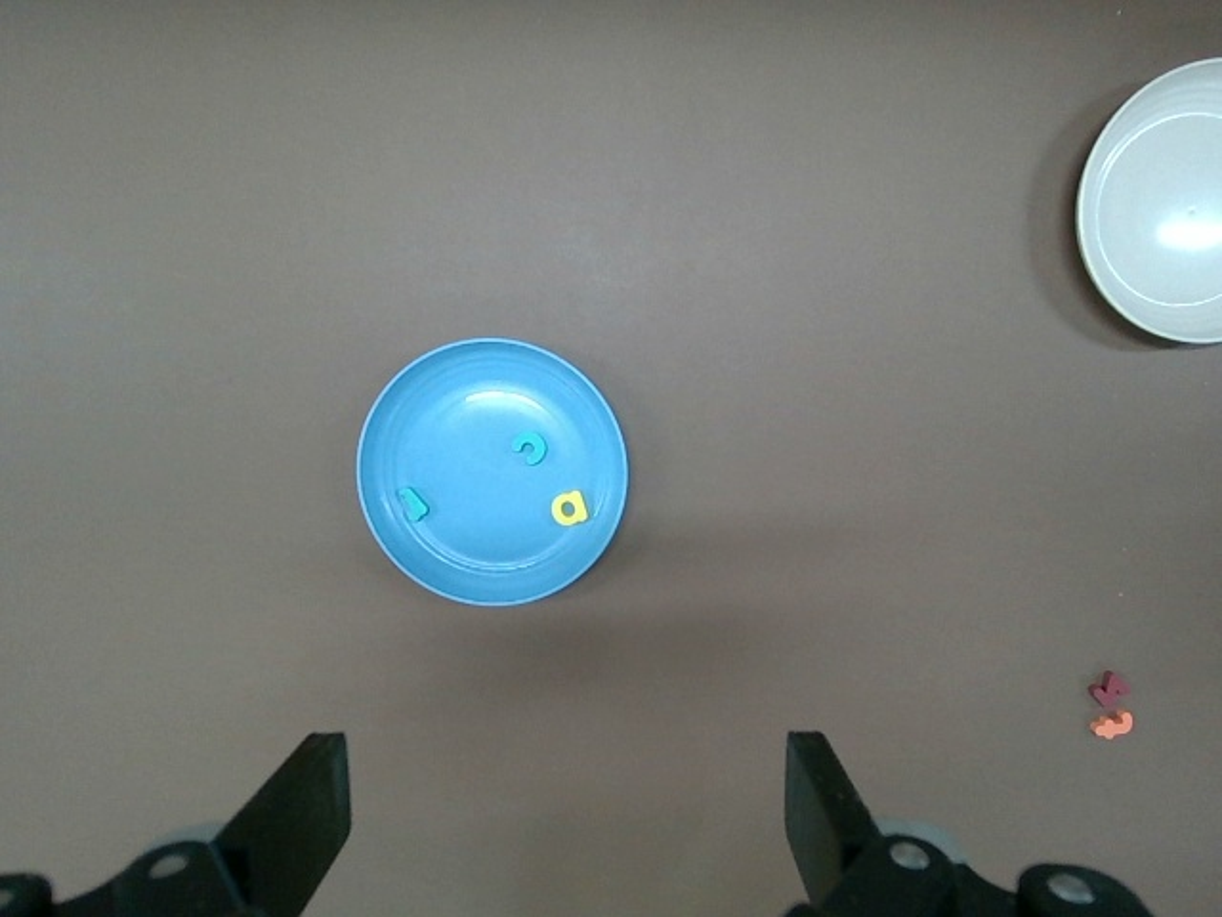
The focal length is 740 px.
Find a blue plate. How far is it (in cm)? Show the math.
Pixel: (480, 409)
Endpoints: (356, 472), (629, 472)
Apparent span = 629 - 356 = 273 px
Actual span ~ 20.1 cm
Distance = focal length * actual span / apparent span = 740 * 20.1 / 273 = 54.5 cm
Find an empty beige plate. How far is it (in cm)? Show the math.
Pixel: (1165, 201)
Endpoints: (1148, 83), (1148, 333)
Apparent span = 333 - 83 = 250 px
Actual span ~ 17.5 cm
Distance = focal length * actual span / apparent span = 740 * 17.5 / 250 = 51.8 cm
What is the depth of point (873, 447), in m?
0.567
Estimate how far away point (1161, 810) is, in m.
0.608
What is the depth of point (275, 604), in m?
0.577
